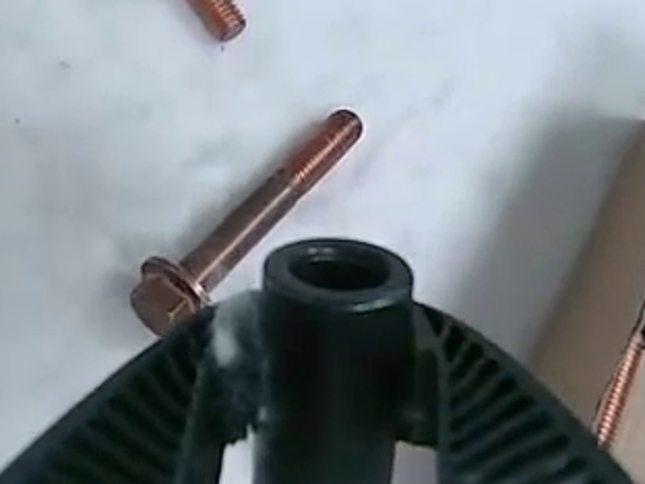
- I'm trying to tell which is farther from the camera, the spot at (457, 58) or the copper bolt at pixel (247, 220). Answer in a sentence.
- The spot at (457, 58) lies farther out.
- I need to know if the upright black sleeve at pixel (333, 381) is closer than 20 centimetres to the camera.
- yes
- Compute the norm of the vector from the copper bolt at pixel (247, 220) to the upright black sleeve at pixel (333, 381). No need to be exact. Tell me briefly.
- roughly 11 centimetres
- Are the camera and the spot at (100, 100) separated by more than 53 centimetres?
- no
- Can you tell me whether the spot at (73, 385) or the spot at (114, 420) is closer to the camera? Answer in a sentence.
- The nearer one is the spot at (114, 420).
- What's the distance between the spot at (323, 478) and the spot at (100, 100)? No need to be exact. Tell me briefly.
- 14 centimetres
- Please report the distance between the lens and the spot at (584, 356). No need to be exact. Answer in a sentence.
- It's 21 centimetres away.
